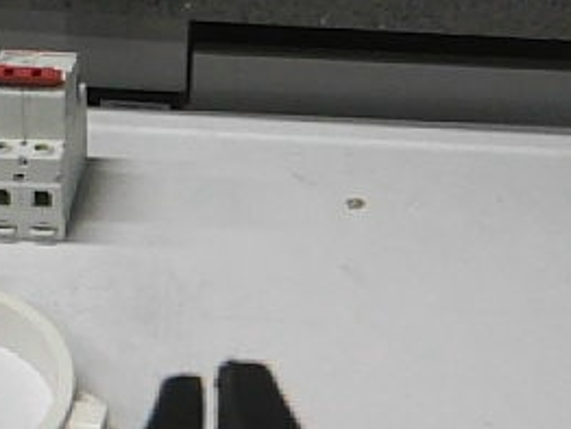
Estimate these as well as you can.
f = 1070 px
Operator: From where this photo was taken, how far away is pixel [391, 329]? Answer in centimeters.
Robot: 43 cm
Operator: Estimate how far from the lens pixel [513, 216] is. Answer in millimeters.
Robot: 517 mm
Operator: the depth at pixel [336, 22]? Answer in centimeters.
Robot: 55 cm
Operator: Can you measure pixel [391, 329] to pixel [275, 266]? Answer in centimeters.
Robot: 6 cm
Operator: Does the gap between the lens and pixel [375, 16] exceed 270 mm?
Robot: yes
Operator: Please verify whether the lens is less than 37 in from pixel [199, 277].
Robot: yes
